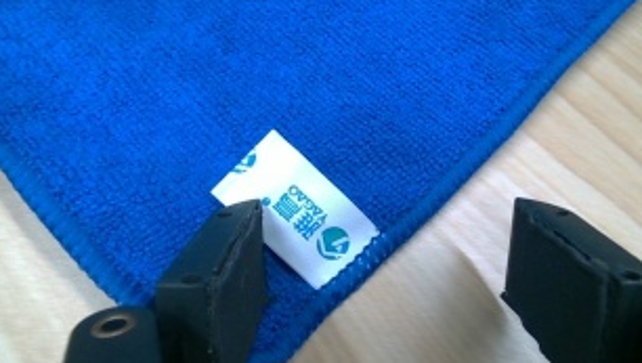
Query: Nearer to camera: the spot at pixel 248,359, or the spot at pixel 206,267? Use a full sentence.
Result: Depth-wise, of the spot at pixel 248,359 and the spot at pixel 206,267, the nearer is the spot at pixel 206,267.
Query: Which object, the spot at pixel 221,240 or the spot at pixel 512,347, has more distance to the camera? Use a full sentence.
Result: Given the spot at pixel 221,240 and the spot at pixel 512,347, the farther one from the lens is the spot at pixel 512,347.
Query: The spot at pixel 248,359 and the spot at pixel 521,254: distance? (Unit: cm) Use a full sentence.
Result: Going straight from the spot at pixel 248,359 to the spot at pixel 521,254 covers 6.2 cm.
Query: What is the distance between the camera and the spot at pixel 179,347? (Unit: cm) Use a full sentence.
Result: The spot at pixel 179,347 sits 6.4 cm from the camera.
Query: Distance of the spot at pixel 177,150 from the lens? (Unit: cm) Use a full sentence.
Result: From where the picture was taken, the spot at pixel 177,150 is about 10.3 cm away.
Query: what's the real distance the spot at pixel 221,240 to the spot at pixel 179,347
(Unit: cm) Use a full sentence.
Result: Going straight from the spot at pixel 221,240 to the spot at pixel 179,347 covers 1.9 cm.
